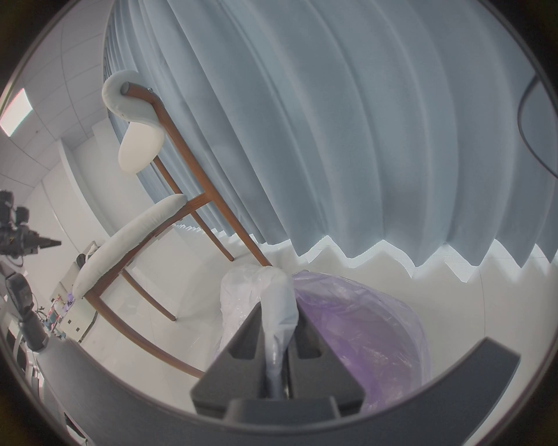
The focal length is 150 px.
Input: Compute the depth of the spot at pixel x=263, y=177 in camera coordinates.
Output: approx. 42.3 centimeters
Input: Need to know if the spot at pixel x=269, y=210 is further from the camera than the spot at pixel x=316, y=87.
Output: yes
Input: What distance separates the spot at pixel x=220, y=92 from the camera?
Output: approx. 30.1 centimeters
Input: Do you think the spot at pixel x=386, y=233 or the spot at pixel x=382, y=183 is closer to the camera?
Output: the spot at pixel x=382, y=183
Input: distance the spot at pixel x=269, y=210 and the spot at pixel x=284, y=85
Output: approx. 42.9 centimeters
